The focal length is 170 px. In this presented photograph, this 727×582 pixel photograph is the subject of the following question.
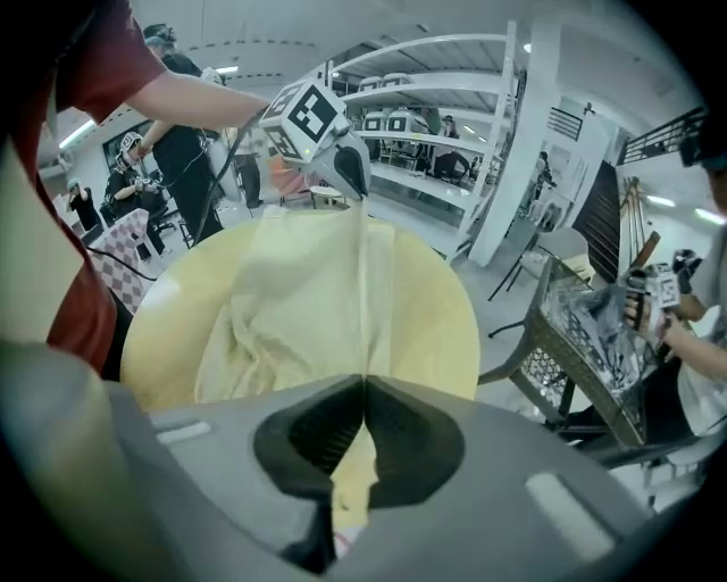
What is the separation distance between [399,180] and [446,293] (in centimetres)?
157.5

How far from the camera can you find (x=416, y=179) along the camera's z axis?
4.834 ft

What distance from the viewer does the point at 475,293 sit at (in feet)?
4.431

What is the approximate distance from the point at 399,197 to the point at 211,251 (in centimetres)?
249.2

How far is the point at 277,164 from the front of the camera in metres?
1.796

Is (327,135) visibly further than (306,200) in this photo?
No

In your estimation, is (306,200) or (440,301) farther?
(306,200)

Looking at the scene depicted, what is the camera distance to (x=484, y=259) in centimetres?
159.7

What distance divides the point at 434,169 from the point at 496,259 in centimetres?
130.3

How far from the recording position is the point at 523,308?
4.037ft

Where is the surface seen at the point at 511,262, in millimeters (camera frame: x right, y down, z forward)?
(1786, -347, 1695)

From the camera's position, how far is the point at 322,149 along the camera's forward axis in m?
0.197

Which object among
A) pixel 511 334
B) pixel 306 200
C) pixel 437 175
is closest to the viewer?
pixel 511 334

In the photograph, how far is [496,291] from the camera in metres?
1.218

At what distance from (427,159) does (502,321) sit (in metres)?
1.897

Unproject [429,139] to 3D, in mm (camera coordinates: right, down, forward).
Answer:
(500, -1168, 1017)

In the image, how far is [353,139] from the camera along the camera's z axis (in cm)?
21.3

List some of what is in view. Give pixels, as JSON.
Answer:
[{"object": "cloth", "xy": [295, 297]}]
